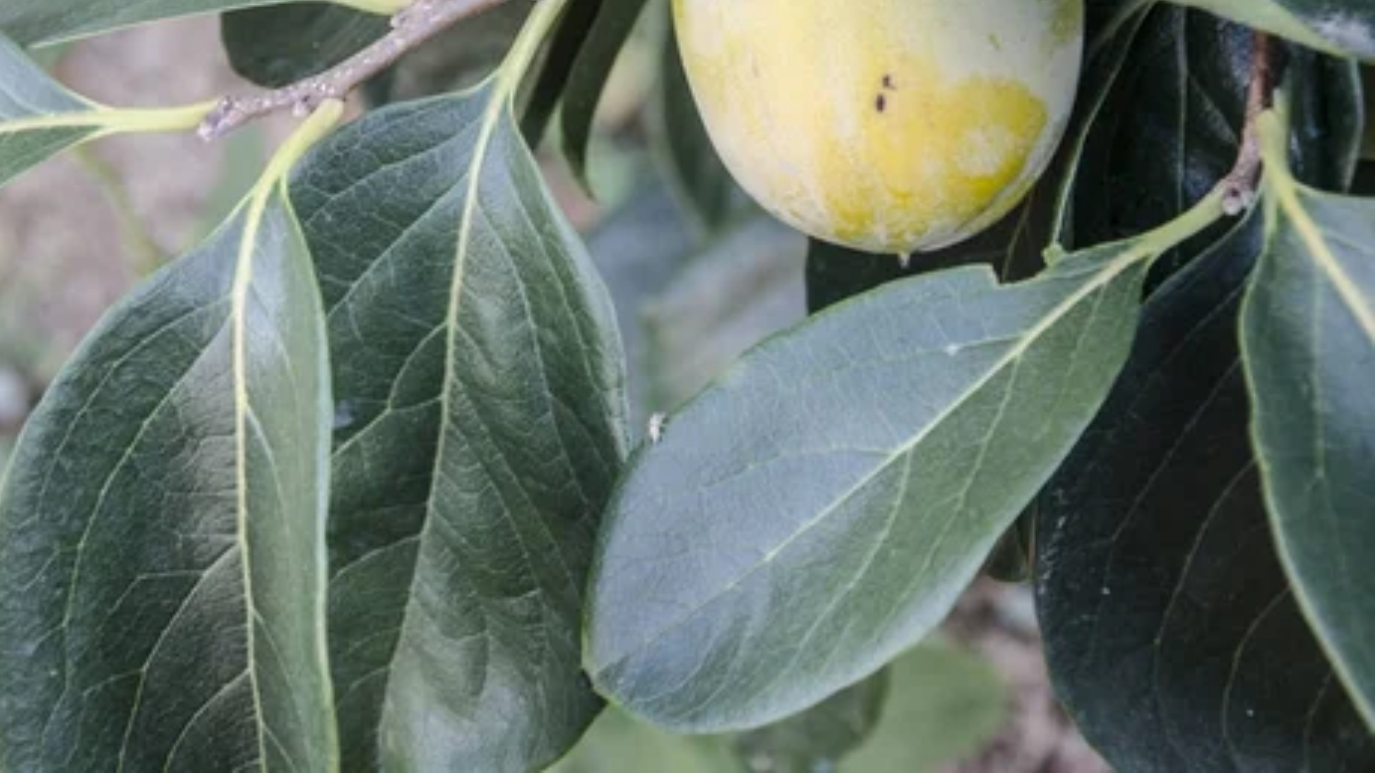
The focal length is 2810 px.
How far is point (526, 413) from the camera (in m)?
0.425
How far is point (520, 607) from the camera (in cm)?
42.7
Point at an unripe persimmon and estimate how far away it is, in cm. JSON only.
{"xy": [869, 43], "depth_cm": 38.7}
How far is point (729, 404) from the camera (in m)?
0.394
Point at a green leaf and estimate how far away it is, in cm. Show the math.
Location: (457, 437)
Edges: (445, 102), (469, 765)
Size in the image = sqrt((469 - 445)^2 + (765 - 102)^2) = 663 px
Physical size ≈ 10.1 cm
Depth = focal length * physical size / size in the image = 2810 * 10.1 / 663 = 42.8 cm
